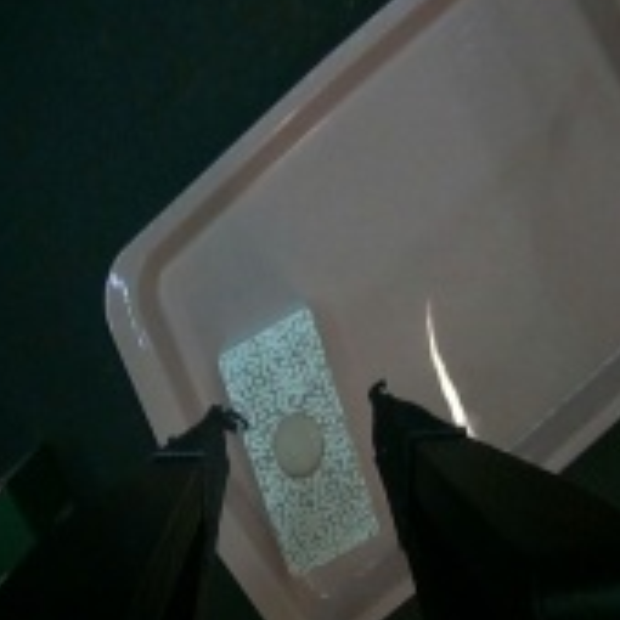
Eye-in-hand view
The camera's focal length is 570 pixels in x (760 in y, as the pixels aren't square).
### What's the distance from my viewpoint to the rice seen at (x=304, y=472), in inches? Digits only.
9.0

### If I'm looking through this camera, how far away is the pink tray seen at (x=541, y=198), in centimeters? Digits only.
25.1

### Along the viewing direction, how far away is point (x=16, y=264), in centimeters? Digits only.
23.8

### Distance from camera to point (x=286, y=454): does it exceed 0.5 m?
no

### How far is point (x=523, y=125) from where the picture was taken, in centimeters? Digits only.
24.8

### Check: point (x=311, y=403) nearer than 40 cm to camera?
yes

